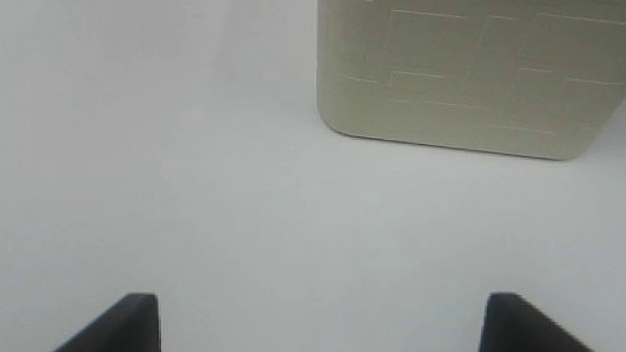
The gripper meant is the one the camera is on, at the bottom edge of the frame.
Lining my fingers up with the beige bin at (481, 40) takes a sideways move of 103 mm right.
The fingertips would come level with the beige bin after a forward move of 278 mm.
